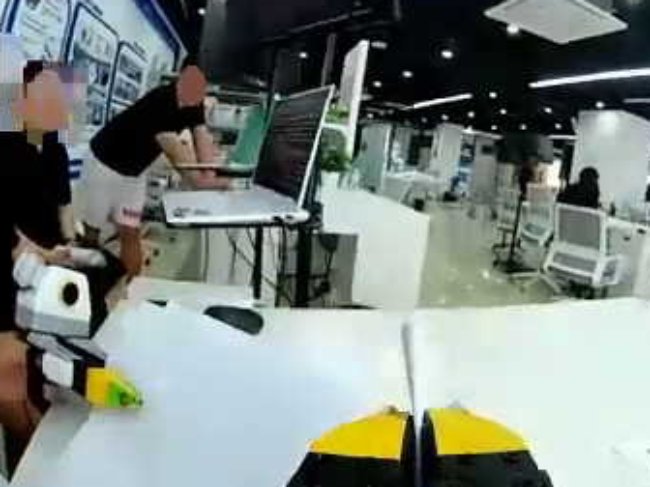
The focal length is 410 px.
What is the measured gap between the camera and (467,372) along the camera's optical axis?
1.659 ft

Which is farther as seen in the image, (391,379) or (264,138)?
(264,138)

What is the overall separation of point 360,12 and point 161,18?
4374mm

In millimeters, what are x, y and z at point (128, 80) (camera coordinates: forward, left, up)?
(3475, 2026, 1542)

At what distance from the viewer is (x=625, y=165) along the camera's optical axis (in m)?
4.284

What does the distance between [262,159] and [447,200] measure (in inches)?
168.23

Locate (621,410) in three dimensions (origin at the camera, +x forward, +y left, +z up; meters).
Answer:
(0.377, -0.356, -0.220)

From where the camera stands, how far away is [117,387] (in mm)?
277

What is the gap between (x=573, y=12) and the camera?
240.6 cm

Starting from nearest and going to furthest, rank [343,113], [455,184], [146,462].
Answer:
1. [146,462]
2. [343,113]
3. [455,184]

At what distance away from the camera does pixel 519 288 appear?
11.157 feet

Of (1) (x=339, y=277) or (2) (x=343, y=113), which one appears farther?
(2) (x=343, y=113)

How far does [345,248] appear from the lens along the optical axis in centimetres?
218.5

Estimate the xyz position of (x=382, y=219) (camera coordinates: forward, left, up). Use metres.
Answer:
(2.158, -0.304, 0.129)

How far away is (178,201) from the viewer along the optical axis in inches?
32.42

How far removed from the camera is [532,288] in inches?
134.39

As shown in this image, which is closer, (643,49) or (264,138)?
(264,138)

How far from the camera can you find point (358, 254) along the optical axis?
217.8 cm

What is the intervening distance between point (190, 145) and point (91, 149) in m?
0.611

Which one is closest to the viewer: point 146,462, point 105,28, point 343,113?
point 146,462

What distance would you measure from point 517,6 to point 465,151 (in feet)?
7.790

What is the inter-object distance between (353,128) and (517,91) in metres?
2.665

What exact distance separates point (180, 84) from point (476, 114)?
3.980m
